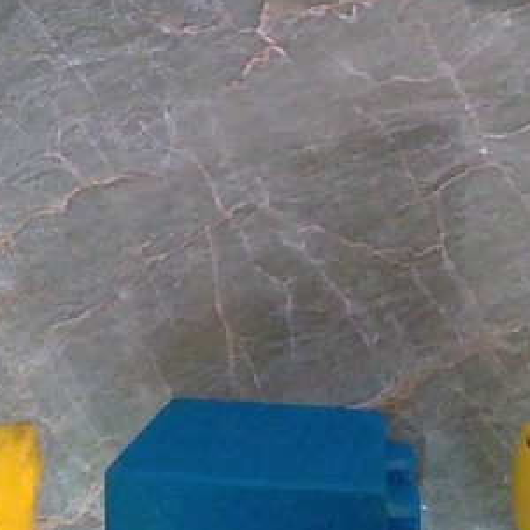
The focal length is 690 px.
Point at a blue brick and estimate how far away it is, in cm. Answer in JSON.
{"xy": [251, 513], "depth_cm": 9.1}
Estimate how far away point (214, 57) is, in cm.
12.2
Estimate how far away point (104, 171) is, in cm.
12.5
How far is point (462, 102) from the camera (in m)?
0.12
